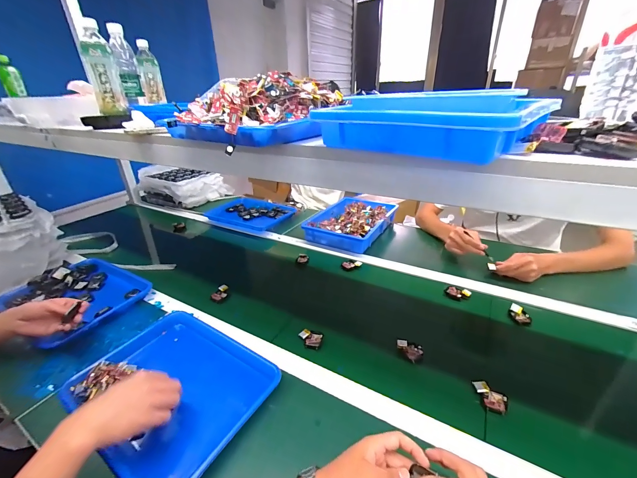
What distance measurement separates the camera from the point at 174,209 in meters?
1.318

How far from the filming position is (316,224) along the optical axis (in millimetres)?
1012

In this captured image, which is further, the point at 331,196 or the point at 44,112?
the point at 331,196

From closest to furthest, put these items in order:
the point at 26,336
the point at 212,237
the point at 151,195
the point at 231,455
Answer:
the point at 231,455
the point at 26,336
the point at 212,237
the point at 151,195

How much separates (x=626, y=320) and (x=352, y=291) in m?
0.600

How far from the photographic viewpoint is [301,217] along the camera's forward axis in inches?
47.24

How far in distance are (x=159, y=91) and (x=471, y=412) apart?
1.145 meters

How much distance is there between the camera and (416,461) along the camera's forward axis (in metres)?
0.364

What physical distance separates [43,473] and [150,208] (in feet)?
4.110

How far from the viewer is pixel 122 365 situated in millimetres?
552

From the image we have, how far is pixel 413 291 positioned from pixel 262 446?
0.506 metres

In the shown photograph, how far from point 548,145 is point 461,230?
55.8 centimetres

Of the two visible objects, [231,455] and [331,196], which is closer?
[231,455]

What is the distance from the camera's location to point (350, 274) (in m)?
0.836

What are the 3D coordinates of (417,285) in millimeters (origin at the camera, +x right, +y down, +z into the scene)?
(269, 126, 786)

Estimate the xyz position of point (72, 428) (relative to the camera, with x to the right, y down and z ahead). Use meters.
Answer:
(-0.302, 0.232, 0.357)

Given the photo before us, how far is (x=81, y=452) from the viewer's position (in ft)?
1.166

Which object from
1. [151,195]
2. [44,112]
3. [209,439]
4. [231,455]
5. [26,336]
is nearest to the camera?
[231,455]

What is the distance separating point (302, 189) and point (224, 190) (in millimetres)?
384

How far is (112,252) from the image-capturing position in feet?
3.240

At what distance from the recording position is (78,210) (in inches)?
66.57

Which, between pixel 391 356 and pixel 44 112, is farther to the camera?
pixel 44 112

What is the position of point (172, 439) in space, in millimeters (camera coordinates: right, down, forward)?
(-255, 350, 509)
